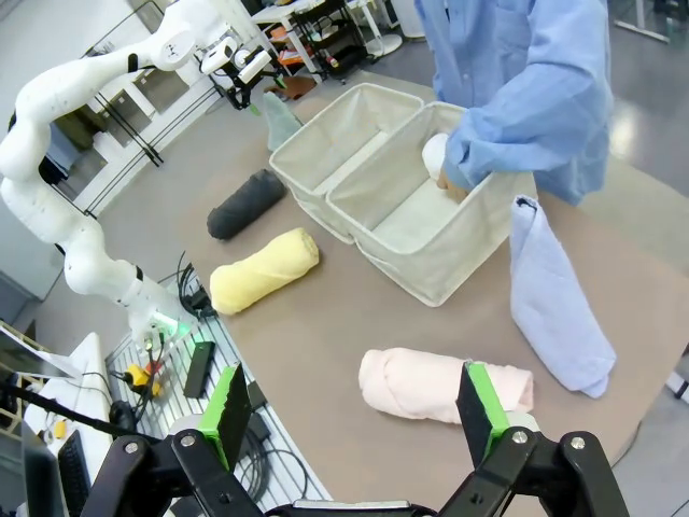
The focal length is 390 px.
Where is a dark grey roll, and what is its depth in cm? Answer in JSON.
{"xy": [262, 191], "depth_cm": 87.9}
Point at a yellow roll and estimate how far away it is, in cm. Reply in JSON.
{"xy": [242, 282], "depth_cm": 71.9}
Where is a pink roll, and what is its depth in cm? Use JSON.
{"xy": [405, 382], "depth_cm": 47.2}
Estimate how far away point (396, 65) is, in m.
2.852
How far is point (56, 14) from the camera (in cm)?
247.8
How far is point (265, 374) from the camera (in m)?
0.665
